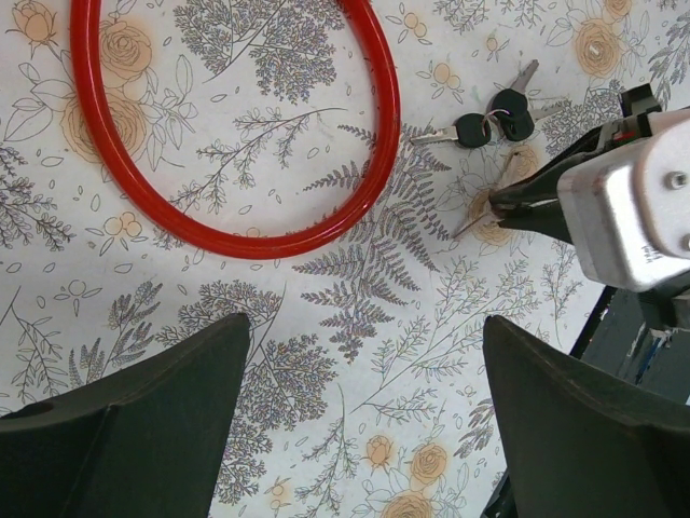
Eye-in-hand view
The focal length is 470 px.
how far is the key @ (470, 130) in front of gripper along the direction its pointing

Approximately 6.9in.

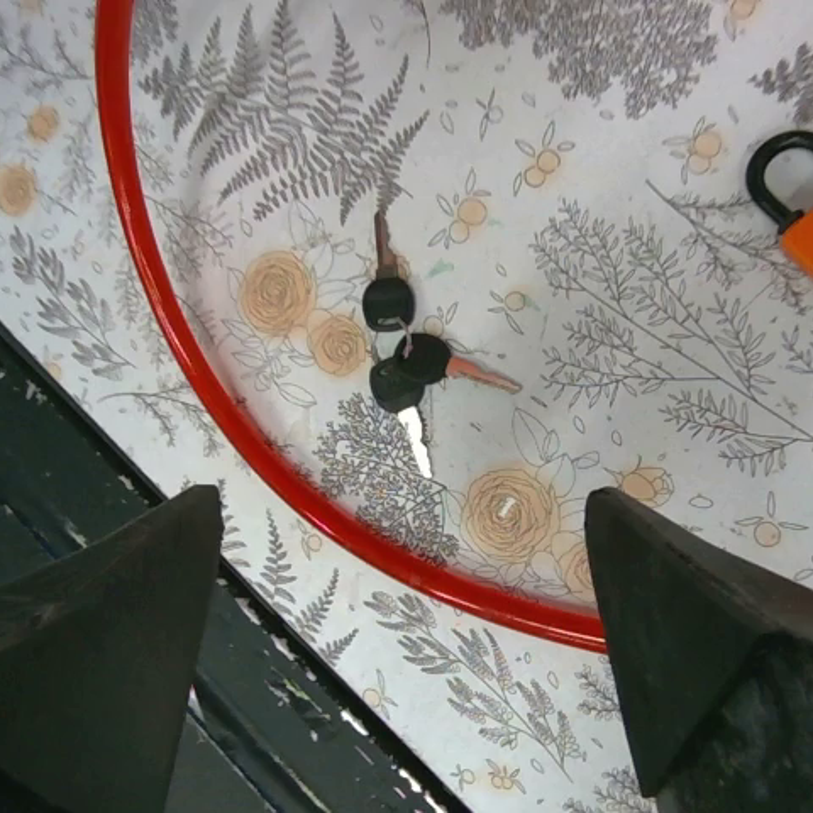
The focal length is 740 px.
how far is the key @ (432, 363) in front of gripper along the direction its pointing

Approximately 5.3in.

